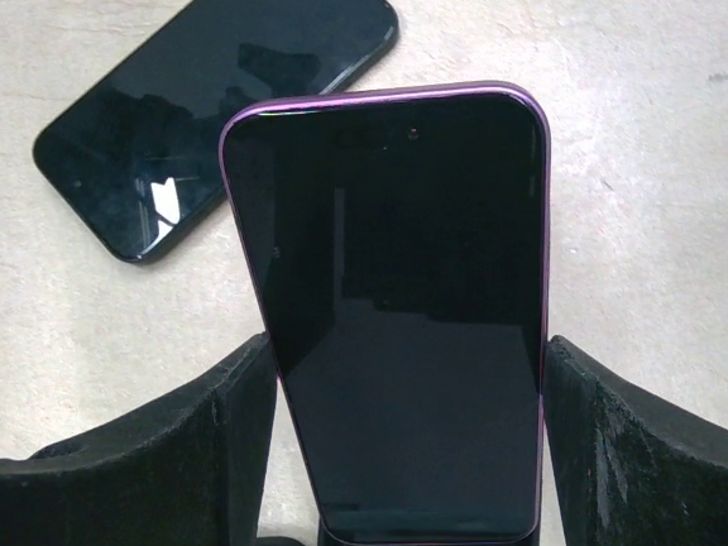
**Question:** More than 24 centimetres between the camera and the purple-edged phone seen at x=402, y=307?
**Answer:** No.

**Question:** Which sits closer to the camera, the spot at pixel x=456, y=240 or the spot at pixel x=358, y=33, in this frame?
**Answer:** spot at pixel x=456, y=240

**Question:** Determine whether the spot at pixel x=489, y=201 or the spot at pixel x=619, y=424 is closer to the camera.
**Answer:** spot at pixel x=619, y=424

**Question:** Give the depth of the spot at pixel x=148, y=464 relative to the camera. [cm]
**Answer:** 7.6

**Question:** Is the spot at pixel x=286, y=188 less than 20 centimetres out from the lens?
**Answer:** Yes.

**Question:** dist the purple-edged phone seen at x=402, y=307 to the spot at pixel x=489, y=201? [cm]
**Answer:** 3.3

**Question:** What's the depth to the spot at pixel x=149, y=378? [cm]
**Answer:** 21.8

